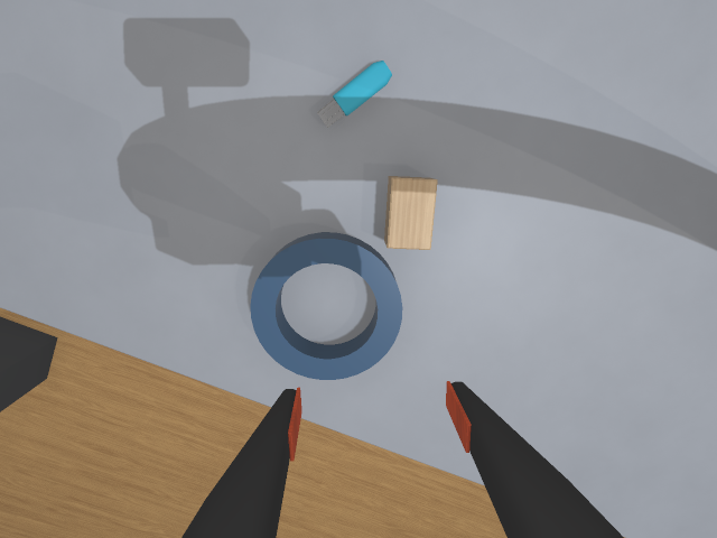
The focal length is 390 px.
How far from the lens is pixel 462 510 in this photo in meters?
1.54

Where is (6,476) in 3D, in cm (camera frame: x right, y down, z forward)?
(-132.8, 78.3, 147.6)

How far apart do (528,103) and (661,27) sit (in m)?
0.10

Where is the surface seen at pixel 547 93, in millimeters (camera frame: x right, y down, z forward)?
(132, -122, 273)

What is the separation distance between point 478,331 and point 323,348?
0.421ft

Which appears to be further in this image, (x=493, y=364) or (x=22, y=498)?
(x=22, y=498)

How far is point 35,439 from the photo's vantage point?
1433 mm

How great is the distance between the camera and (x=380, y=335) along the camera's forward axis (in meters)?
0.30

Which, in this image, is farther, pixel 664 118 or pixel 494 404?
pixel 494 404

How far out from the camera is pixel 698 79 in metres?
0.27

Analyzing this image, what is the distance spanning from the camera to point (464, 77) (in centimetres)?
27.0

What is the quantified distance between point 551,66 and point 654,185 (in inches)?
4.68

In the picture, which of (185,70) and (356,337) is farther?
(356,337)

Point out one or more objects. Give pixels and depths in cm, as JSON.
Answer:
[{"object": "block", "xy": [410, 212], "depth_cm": 26.6}, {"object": "plug", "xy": [355, 92], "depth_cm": 26.1}]

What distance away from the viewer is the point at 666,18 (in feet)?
0.86

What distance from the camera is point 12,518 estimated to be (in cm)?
153.0

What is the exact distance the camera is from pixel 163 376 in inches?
53.84

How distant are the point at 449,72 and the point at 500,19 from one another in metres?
0.04
